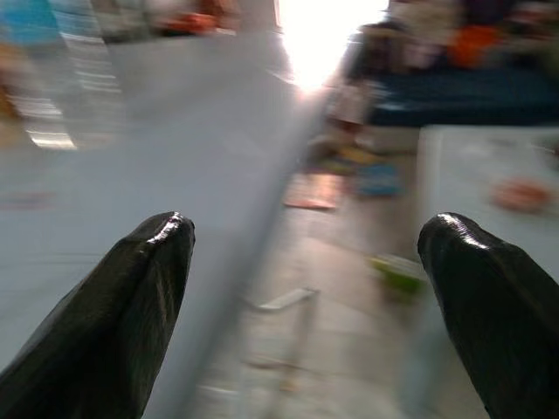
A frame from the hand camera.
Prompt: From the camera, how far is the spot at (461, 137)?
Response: 87.5 centimetres

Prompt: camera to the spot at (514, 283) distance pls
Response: 6.6 centimetres

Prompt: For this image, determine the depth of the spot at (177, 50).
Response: 78.3 centimetres

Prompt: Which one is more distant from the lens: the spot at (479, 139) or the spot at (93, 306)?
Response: the spot at (479, 139)

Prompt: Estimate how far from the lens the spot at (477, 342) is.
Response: 7.5 centimetres

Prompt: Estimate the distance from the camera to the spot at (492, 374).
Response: 7.1 centimetres

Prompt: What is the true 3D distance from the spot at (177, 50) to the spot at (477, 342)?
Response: 84.1 centimetres

